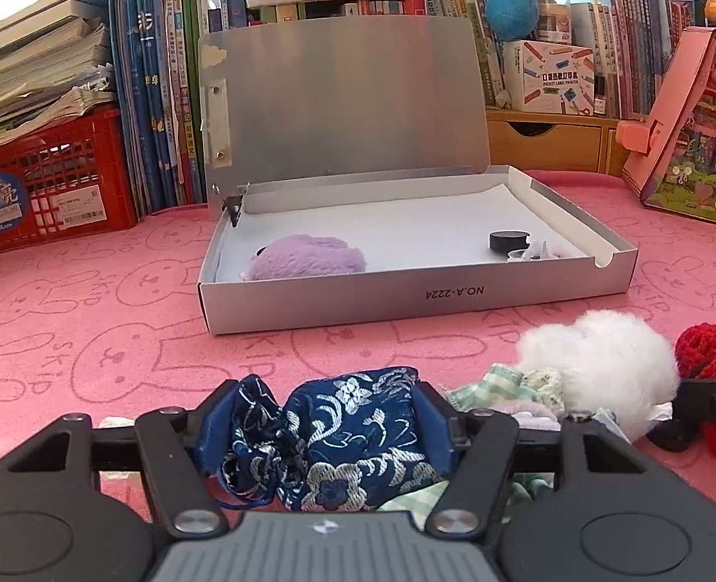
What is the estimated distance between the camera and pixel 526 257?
29.7 centimetres

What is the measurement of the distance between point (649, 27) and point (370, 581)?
0.787 metres

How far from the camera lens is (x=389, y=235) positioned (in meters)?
0.376

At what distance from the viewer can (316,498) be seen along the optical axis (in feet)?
0.383

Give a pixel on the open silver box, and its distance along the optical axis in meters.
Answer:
[416, 301], 0.260 meters

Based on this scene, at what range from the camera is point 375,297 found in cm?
25.4

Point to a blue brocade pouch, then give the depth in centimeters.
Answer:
(340, 448), 11.9 centimeters

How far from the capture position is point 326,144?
0.456 metres

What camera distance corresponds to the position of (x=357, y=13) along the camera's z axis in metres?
0.448

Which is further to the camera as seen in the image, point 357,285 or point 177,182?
point 177,182

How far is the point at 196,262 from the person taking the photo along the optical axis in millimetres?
352

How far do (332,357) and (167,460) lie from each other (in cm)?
16.4

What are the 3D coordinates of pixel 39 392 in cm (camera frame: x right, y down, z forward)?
(-18.8, 6.1, 20.5)

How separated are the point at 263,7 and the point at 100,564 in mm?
530

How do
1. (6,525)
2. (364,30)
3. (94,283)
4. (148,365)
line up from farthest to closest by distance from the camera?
1. (364,30)
2. (94,283)
3. (148,365)
4. (6,525)

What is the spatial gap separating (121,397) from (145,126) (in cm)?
34.4

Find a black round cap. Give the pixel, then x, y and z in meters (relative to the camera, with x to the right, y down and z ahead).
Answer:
(507, 241), at (0.117, -0.038, 0.327)

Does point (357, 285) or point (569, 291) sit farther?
point (569, 291)

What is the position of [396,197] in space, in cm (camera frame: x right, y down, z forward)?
(4.1, -9.9, 45.8)

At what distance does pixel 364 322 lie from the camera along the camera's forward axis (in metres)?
0.262
